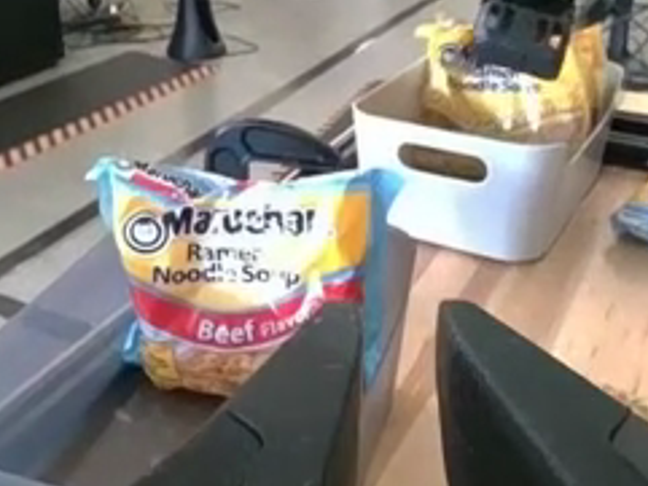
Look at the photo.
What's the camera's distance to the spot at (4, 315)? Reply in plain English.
Somewhere near 205.8 cm.

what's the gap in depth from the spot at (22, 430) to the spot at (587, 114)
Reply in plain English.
I'd say 20.5 cm.

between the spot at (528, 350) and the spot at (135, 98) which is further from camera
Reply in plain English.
The spot at (135, 98) sits farther back.

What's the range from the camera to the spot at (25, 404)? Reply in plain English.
It's about 38.8 cm away.

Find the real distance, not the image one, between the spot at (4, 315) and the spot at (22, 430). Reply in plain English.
That's roughly 178.7 cm.

